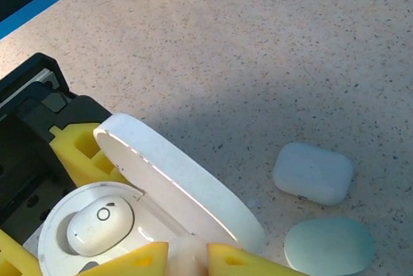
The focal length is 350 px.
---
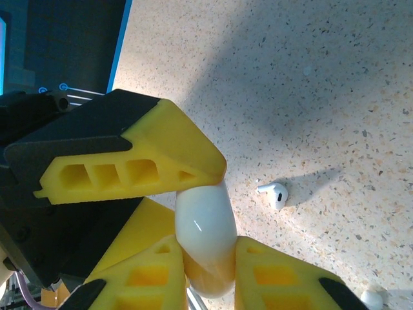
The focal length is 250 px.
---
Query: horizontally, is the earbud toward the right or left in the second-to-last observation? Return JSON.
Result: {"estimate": "left"}
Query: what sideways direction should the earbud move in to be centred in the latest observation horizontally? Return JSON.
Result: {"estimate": "left"}
